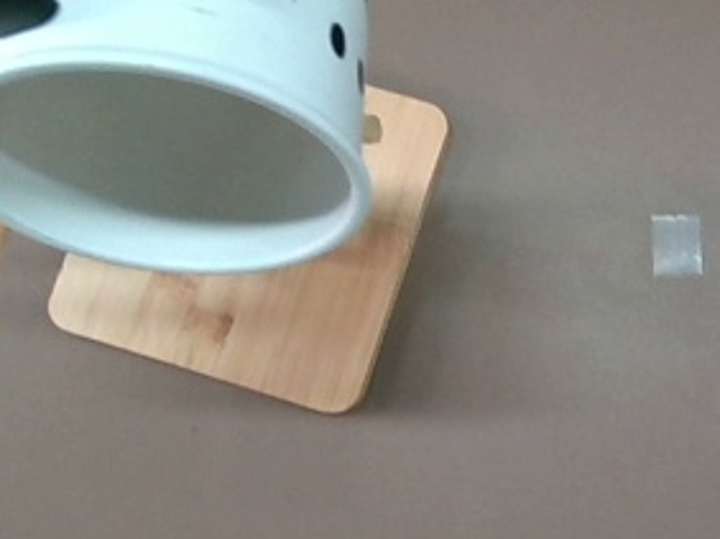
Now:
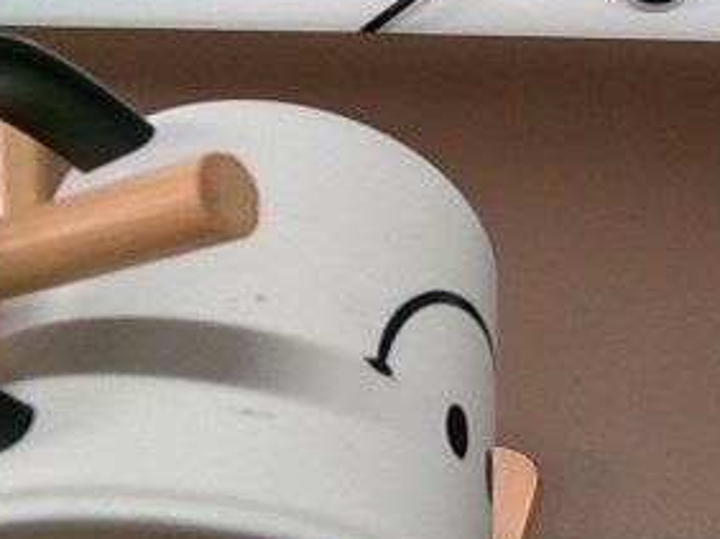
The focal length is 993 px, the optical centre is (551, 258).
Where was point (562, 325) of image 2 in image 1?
out of view
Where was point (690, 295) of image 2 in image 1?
out of view
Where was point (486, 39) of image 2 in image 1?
out of view
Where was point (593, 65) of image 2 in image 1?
out of view
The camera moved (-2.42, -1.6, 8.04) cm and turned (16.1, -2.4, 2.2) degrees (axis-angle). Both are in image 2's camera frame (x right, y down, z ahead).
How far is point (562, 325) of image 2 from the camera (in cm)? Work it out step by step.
Match in image 1: out of view, so can't triangulate
Depth ~ 44.9 cm
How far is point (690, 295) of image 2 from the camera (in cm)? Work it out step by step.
Match in image 1: out of view, so can't triangulate
Depth ~ 45.2 cm
